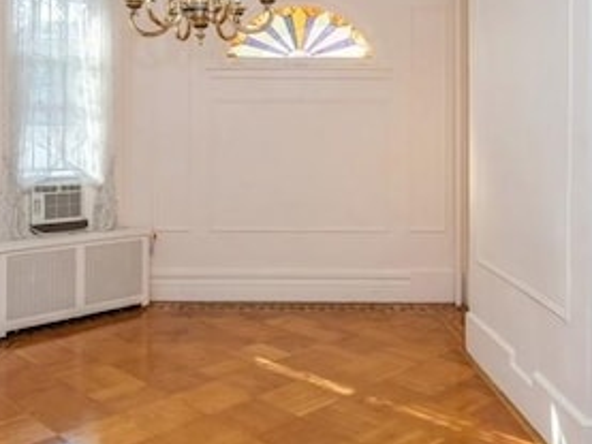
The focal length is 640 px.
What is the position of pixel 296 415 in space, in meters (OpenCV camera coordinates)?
(-0.01, 1.02, 3.52)

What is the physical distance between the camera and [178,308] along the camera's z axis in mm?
5575

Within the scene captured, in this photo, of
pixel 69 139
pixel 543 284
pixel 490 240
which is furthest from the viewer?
pixel 69 139

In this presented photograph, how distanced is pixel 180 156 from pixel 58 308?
1.63 meters

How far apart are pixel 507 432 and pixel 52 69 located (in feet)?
13.2

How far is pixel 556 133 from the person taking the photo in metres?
3.09

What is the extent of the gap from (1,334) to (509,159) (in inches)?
145

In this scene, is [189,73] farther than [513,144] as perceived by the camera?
Yes

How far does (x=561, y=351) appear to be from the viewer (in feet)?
10.2

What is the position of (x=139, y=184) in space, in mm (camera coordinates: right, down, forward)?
(-1388, -341, 5624)

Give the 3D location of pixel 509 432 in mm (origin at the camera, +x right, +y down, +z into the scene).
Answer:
(1060, 1038, 3340)

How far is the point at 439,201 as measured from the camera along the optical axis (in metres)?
5.68

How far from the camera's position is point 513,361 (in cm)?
367

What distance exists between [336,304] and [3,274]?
2.72 metres

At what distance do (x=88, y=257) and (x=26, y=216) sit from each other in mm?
574

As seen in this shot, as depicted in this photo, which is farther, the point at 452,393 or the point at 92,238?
the point at 92,238

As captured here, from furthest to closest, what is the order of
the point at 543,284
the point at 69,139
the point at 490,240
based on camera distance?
the point at 69,139 → the point at 490,240 → the point at 543,284

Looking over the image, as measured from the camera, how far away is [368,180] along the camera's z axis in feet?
18.7

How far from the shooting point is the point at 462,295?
5.71m

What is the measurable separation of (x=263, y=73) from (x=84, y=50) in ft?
5.02

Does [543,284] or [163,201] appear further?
[163,201]

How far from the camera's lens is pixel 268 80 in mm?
5584

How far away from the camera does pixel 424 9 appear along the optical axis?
553 centimetres
